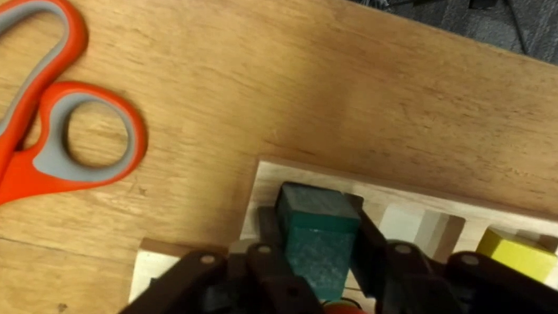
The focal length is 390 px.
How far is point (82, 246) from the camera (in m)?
0.184
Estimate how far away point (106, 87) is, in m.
0.160
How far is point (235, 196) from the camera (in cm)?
17.9
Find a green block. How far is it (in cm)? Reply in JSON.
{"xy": [321, 248], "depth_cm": 14.8}
